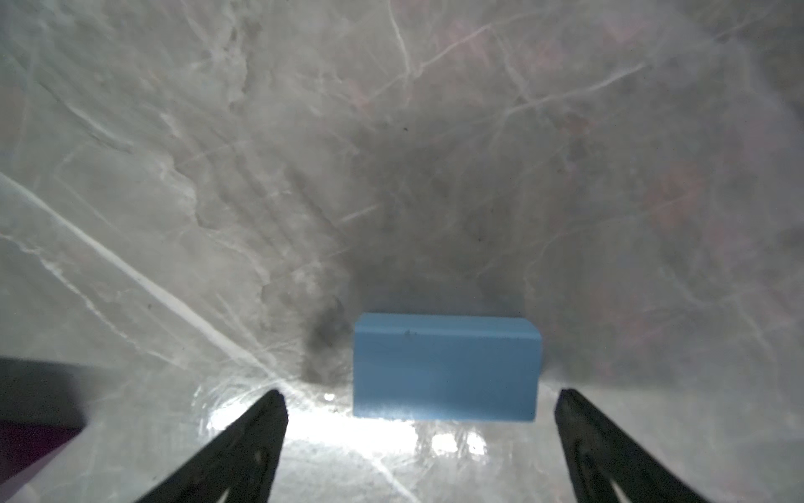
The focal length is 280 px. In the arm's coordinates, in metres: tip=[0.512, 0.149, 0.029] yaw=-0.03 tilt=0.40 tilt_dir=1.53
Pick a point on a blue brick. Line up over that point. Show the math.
Blue brick: at (445, 369)
Spot straight below the gripper: (408, 408)
Gap right in the picture ≈ 0.013 m
Gap up in the picture ≈ 0.014 m
Picture right, in the arm's axes = (cos(yaw), sin(yaw)) = (cos(-0.03), sin(-0.03)) = (1.000, -0.030)
Picture up, in the arm's axes = (-sin(yaw), cos(yaw)) = (0.030, 1.000)
Move = gap right × picture right + gap up × picture up = 0.013 × (1.000, -0.030) + 0.014 × (0.030, 1.000) = (0.013, 0.014) m
Goal = tip + move = (0.512, 0.149) + (0.013, 0.014) = (0.525, 0.163) m
Length of the move = √(0.013² + 0.014²) = 0.019 m
Lined up before moving (within 0.02 m)? 0.019 < 0.02, so yes
